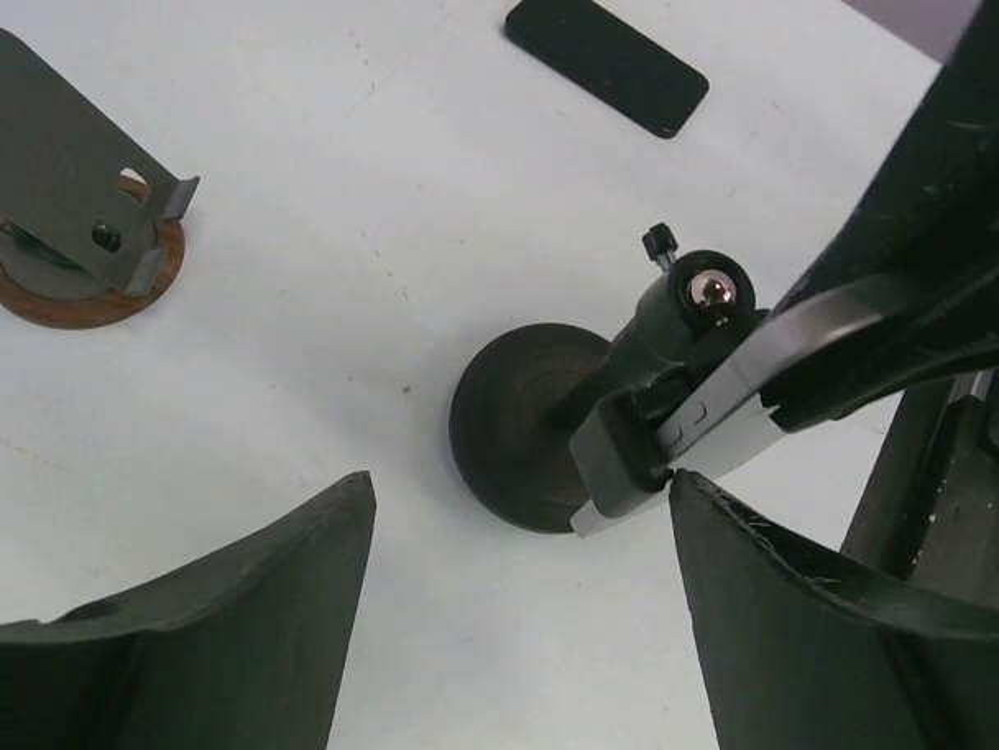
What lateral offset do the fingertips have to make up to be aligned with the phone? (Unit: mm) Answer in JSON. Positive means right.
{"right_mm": 48}
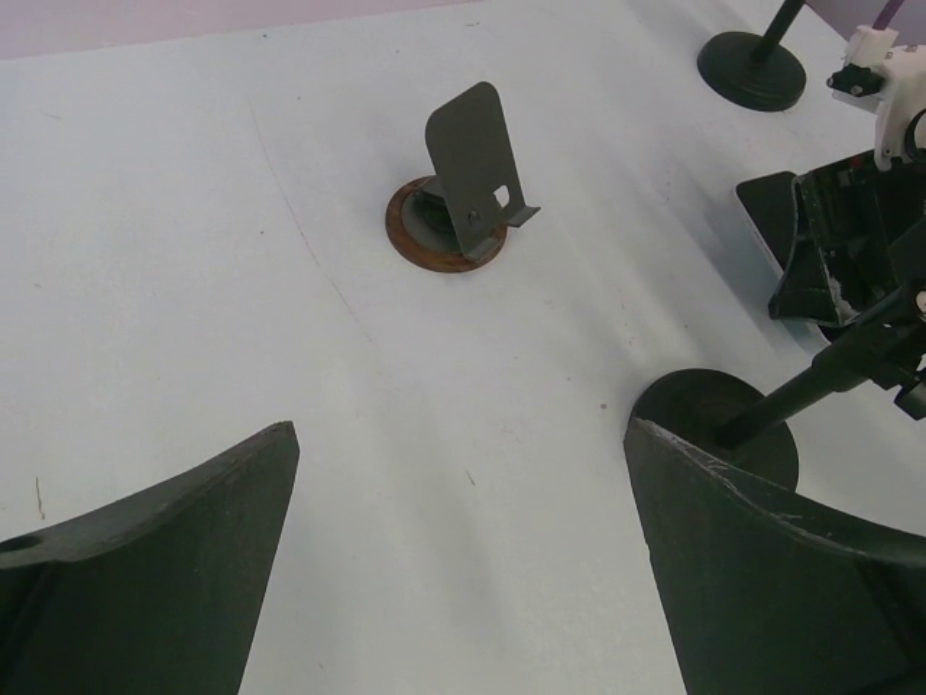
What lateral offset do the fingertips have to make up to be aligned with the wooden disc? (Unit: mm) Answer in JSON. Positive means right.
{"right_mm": -26}
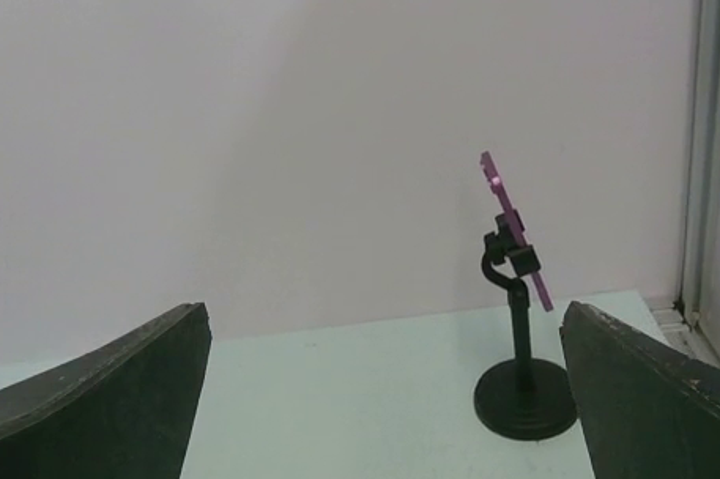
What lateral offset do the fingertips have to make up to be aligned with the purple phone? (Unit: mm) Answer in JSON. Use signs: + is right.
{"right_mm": 85}
